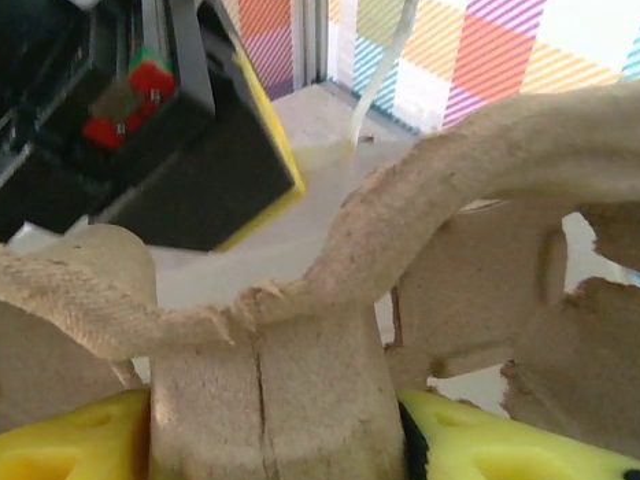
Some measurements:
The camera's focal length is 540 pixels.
> From the point at 240,107, how far is the point at 363,388, in millimetres? Use a full sentence.
distance from the point at 240,107 to the point at 363,388 is roughly 74 mm
> From where the camera is, is the point at 240,107 the more distant one compared to the point at 372,370? Answer yes or no.
Yes.
> Camera distance of the point at 363,388, in millimetres? Use a full sentence.
From the lens, the point at 363,388 is about 74 mm away.
